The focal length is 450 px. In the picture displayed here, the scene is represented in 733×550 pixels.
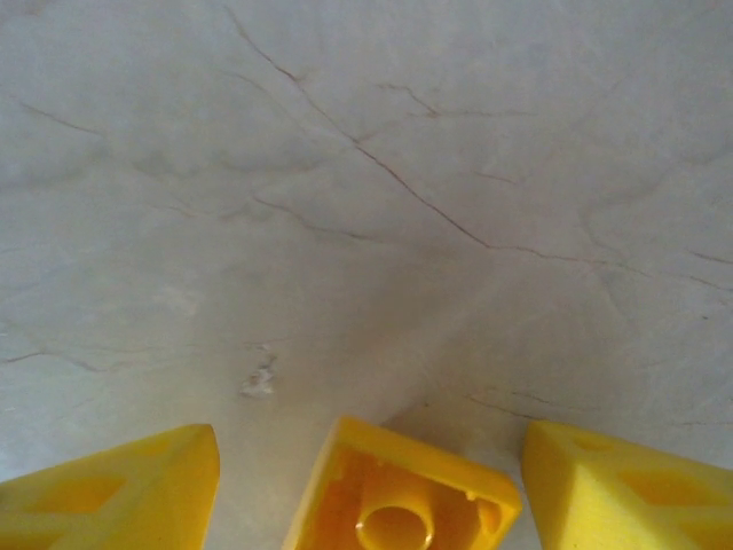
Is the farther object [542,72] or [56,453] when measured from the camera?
[56,453]

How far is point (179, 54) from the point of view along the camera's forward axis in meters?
0.08

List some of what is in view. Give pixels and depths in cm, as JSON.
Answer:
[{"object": "yellow brick", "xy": [401, 499], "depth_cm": 7.8}]

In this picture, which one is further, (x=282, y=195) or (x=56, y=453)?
(x=56, y=453)

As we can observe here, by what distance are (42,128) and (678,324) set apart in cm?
12.6

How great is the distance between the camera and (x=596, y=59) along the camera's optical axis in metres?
0.07

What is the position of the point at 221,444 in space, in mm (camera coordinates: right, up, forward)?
(-32, -38, 101)

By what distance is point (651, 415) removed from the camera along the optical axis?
9.0cm

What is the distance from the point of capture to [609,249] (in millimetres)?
81

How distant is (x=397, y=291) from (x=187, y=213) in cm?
4.3

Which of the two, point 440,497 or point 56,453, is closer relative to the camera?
point 440,497

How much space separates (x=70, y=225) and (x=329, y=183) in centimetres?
5.3

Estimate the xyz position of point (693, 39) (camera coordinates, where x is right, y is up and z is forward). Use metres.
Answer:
(0.053, 0.038, 0.071)

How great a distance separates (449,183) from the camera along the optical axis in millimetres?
81

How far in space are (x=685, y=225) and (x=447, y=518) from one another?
0.220 feet

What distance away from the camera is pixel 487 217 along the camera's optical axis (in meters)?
0.08

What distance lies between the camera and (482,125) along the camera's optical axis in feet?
0.25

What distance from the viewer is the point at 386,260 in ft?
0.28
